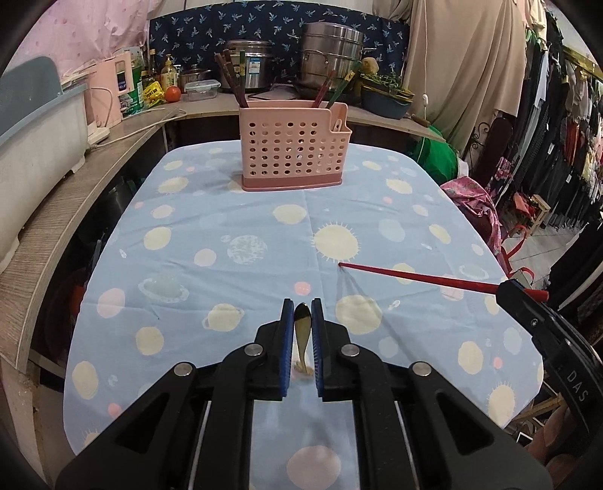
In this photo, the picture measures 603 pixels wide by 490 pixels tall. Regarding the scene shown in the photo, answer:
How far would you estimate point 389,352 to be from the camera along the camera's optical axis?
21.7cm

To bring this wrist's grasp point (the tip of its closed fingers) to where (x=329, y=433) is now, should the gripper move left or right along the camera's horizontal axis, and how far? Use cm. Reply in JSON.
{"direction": "right", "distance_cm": 2.5}

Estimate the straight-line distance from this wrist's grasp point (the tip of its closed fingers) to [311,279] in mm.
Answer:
145

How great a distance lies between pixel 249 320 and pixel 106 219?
55.6 centimetres

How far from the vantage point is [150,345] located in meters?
0.190

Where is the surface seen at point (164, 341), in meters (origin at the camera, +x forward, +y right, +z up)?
(0.197, -0.145, -0.102)

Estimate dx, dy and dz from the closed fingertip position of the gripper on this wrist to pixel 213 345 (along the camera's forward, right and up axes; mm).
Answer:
(75, -89, -67)

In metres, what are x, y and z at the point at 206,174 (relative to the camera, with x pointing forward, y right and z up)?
(0.416, -0.188, 0.137)

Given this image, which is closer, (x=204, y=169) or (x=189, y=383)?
(x=189, y=383)

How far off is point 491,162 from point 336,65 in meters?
1.127

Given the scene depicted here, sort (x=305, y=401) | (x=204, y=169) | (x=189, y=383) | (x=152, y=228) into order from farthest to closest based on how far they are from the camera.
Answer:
(x=204, y=169)
(x=152, y=228)
(x=305, y=401)
(x=189, y=383)

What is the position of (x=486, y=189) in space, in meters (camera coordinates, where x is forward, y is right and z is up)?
(1.115, 1.189, 0.356)

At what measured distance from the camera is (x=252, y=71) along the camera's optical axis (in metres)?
0.773

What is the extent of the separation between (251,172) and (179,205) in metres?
0.134

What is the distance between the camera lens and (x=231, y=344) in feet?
0.686

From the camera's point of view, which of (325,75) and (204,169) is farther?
(325,75)

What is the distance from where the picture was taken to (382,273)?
0.286 m

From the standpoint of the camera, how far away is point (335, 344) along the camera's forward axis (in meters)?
0.086

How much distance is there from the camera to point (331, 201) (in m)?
0.383

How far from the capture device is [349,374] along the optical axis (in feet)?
0.232

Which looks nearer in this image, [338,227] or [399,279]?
[399,279]

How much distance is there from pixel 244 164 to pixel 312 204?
13.0cm

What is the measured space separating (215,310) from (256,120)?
0.868 ft

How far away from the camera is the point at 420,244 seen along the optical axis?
0.333 metres

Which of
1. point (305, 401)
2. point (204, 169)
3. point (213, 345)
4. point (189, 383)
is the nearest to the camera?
point (189, 383)

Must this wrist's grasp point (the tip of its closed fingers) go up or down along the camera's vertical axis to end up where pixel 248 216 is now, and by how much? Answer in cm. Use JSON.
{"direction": "up", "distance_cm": 7.6}

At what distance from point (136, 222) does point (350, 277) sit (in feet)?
1.119
